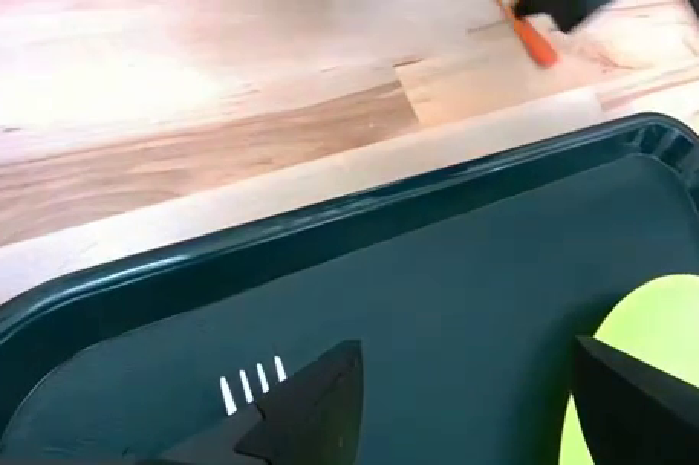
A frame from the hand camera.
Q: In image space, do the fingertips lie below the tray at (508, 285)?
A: yes
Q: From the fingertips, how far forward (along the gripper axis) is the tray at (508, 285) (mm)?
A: about 149 mm
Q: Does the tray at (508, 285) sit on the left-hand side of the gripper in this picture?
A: no
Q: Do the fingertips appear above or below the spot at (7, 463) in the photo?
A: above
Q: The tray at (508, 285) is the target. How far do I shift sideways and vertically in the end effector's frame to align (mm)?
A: right by 36 mm, down by 40 mm
